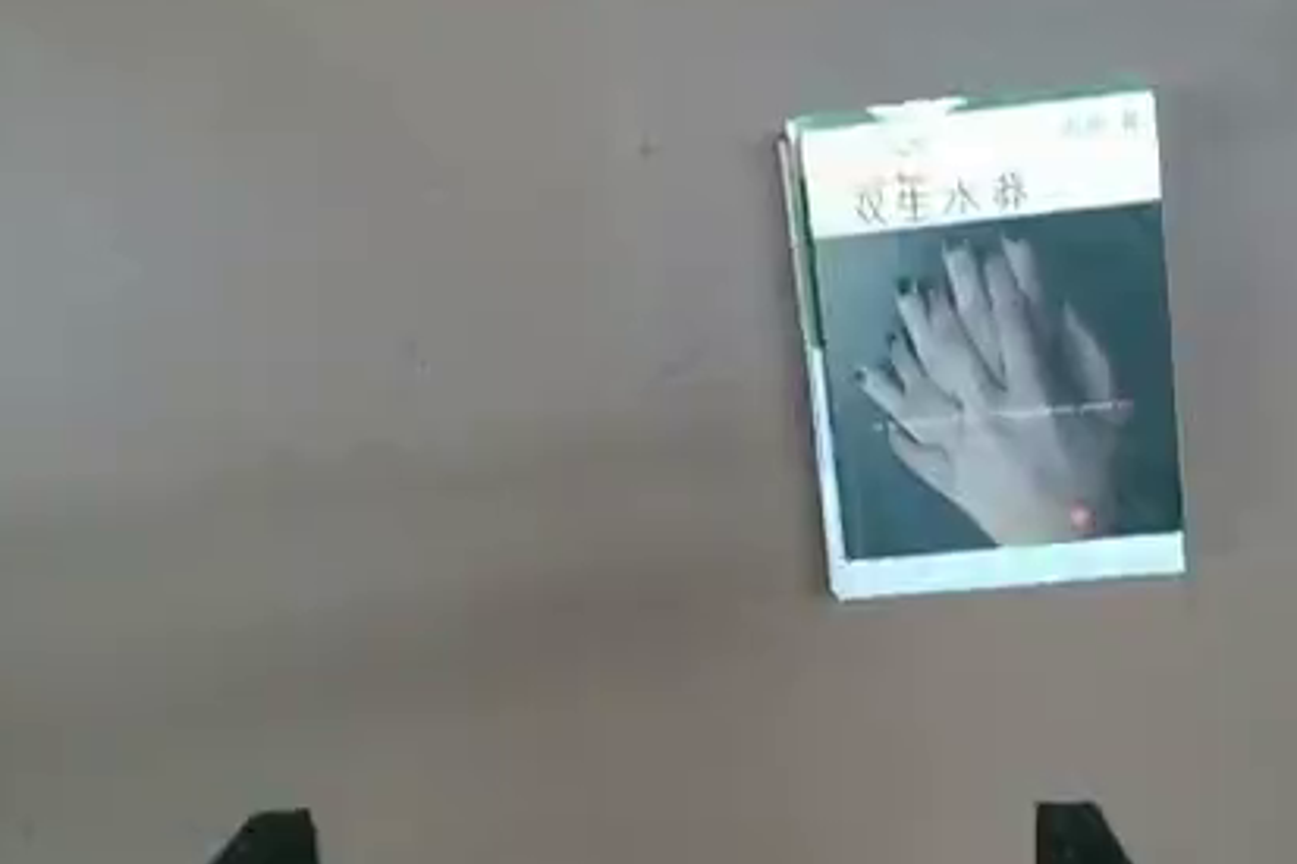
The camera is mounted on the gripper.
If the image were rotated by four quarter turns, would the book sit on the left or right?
Right
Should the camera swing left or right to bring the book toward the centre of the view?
Right
